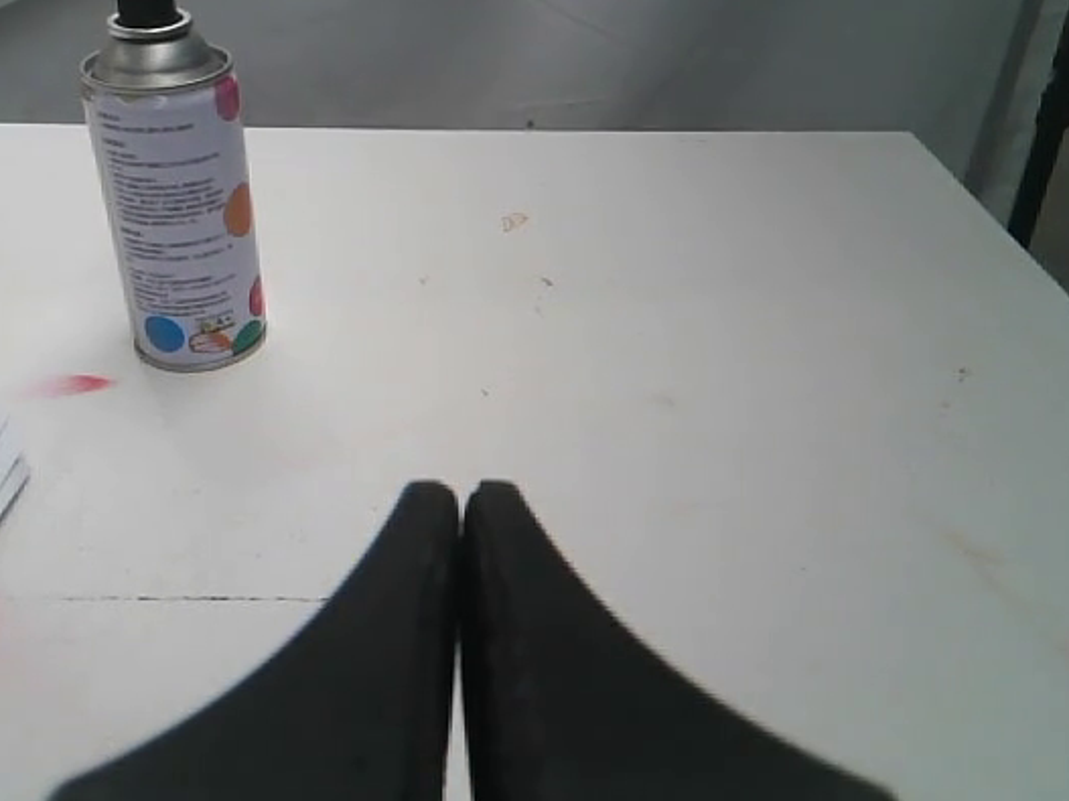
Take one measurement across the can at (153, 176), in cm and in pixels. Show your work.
Physical size ≈ 5.5 cm
Opposite edges: (103, 186), (246, 160)
Apparent size = sqrt((246 - 103)^2 + (186 - 160)^2) = 145 px
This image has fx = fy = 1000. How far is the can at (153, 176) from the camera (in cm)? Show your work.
Depth = focal length * physical size / apparent size = 1000 * 5.5 / 145 = 37.9 cm
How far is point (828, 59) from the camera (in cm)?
74.3
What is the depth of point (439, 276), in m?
0.472
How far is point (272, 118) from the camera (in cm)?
75.4
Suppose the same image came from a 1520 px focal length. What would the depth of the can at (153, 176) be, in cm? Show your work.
Depth = focal length * physical size / apparent size = 1520 * 5.5 / 145 = 57.7 cm
